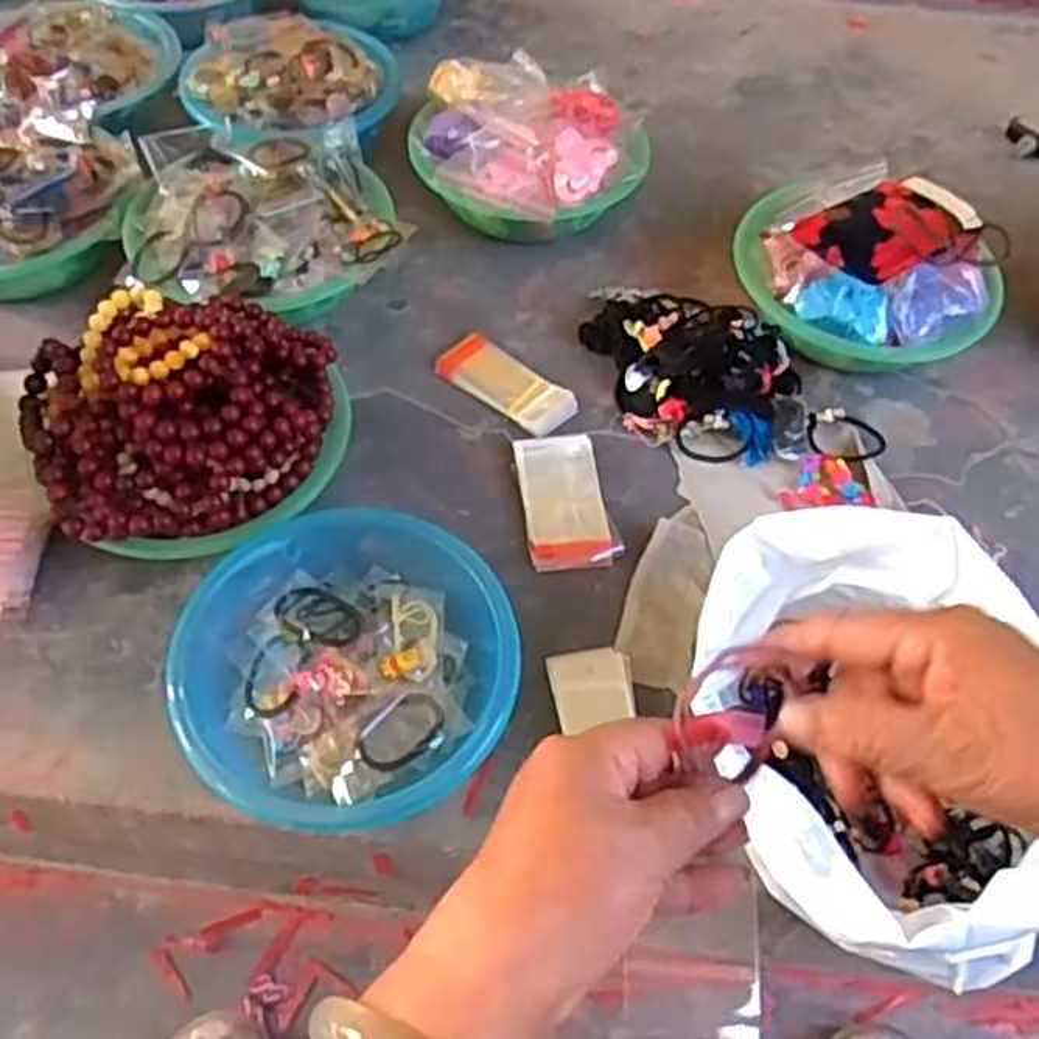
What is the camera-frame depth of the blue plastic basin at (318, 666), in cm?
66.2
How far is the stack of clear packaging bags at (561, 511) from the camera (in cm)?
78.0
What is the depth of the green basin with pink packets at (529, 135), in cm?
97.9
